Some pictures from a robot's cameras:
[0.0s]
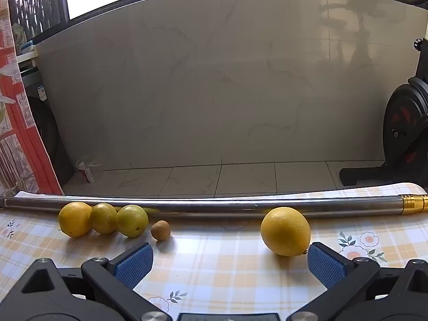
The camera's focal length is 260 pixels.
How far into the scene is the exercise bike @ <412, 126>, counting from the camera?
32.5 in

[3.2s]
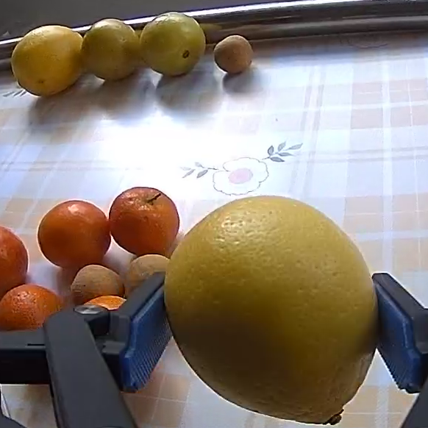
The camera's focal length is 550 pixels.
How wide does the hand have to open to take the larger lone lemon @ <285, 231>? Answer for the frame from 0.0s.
2.3 in

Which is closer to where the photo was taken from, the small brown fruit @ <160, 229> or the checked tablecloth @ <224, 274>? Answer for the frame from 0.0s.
the checked tablecloth

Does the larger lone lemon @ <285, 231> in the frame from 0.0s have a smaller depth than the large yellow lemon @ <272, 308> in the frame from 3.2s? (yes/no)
no

